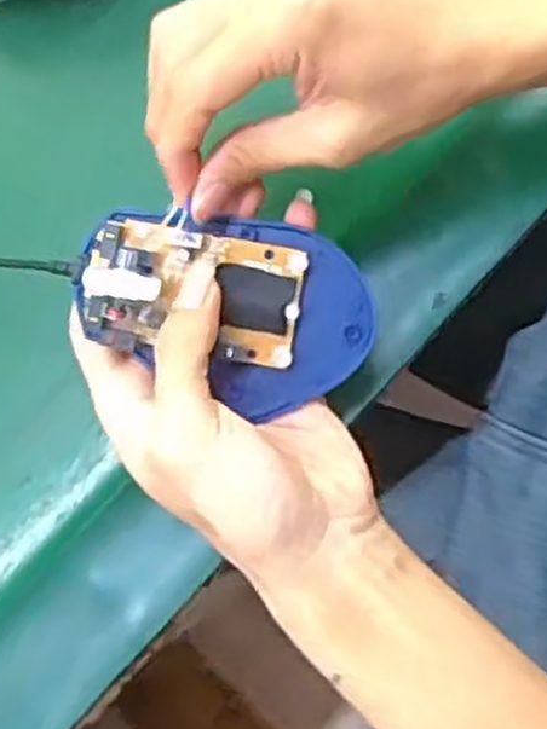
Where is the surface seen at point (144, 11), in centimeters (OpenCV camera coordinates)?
(-6.6, -17.8, 43.1)

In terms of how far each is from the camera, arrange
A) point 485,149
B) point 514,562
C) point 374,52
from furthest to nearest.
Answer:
point 514,562
point 485,149
point 374,52

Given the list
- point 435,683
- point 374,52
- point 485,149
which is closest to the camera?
point 374,52

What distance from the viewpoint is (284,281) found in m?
0.335

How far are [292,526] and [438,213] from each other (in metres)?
0.166

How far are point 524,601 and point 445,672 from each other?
156mm

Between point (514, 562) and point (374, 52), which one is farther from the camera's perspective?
point (514, 562)

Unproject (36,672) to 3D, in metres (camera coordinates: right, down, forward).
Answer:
(-0.092, 0.117, 0.381)

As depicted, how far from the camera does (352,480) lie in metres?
0.343

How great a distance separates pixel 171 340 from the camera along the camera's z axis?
1.046ft

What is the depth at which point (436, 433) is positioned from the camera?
588 millimetres

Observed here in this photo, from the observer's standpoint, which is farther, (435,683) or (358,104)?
(435,683)

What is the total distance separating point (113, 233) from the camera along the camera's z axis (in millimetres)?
330

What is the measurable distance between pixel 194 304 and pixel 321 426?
0.070m

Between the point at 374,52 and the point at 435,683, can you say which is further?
the point at 435,683

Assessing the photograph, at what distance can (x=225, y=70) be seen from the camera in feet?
0.919

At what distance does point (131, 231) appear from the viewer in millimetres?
331

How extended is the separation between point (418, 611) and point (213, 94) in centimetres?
19.4

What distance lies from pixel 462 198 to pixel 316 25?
15.6 cm

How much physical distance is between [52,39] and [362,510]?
27.2 cm

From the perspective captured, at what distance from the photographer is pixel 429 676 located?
32.4cm

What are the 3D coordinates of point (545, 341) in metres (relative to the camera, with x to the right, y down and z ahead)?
(0.145, -0.014, 0.483)

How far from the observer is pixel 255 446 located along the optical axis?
317 mm
